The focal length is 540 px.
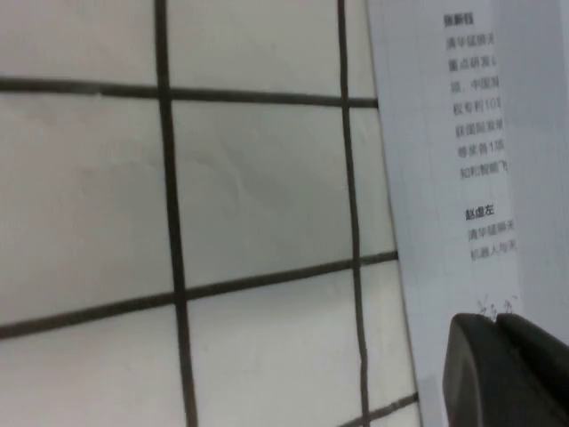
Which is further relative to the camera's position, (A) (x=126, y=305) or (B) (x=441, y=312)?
(B) (x=441, y=312)

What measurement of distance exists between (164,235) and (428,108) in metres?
0.12

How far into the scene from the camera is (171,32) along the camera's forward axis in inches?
5.80

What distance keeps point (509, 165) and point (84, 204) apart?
0.19m

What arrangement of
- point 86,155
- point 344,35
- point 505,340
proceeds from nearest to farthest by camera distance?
point 505,340 < point 86,155 < point 344,35

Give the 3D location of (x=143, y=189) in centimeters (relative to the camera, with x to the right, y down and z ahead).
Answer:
(-3.6, -0.8, 14.2)

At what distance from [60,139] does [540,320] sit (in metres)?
0.22

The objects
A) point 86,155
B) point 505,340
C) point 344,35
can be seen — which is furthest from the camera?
point 344,35

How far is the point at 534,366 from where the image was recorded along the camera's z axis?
0.09 metres

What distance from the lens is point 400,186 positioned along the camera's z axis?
0.20 meters

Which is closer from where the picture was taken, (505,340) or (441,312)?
(505,340)

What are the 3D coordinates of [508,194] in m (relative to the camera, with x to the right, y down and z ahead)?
(0.100, -0.012, 0.239)

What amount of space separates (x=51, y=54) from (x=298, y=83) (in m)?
0.07

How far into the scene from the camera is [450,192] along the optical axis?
21.6cm

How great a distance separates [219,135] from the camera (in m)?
0.16

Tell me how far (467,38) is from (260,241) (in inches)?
5.22

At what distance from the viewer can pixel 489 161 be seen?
0.23 m

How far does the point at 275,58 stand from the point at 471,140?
0.10 meters

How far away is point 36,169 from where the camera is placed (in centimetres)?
12.7

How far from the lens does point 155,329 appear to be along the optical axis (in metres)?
0.14

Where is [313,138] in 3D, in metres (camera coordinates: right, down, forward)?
(0.011, -0.027, 0.176)

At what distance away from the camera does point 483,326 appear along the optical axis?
0.10 m

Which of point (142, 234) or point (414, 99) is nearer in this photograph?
point (142, 234)
